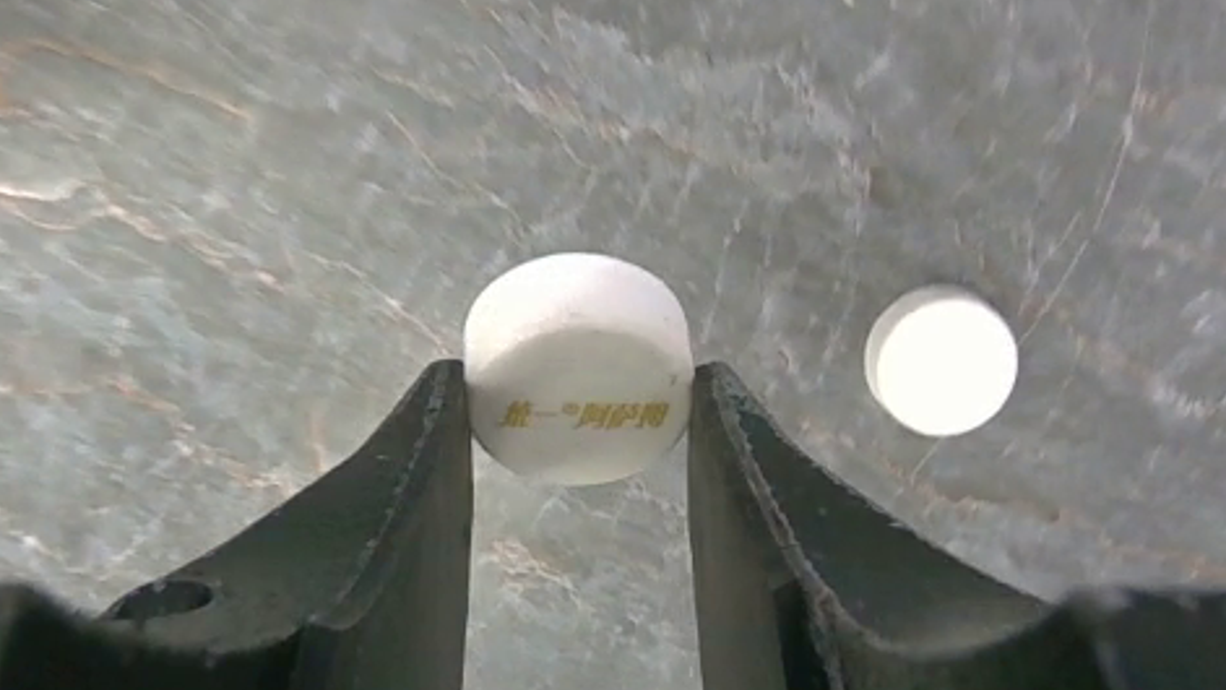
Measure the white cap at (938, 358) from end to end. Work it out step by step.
True size ~ 4.1 cm
Edges: (888, 308), (993, 413)
Size in pixels = sqrt((993 - 888)**2 + (413 - 308)**2) = 148 px
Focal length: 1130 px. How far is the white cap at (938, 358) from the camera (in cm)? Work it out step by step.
Depth = focal length * true size / size in pixels = 1130 * 4.1 / 148 = 31.3 cm
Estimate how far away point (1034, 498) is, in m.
0.33
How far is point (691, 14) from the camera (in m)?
0.29
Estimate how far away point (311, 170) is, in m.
0.30
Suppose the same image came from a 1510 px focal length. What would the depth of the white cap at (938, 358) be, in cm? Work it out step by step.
Depth = focal length * true size / size in pixels = 1510 * 4.1 / 148 = 41.8 cm
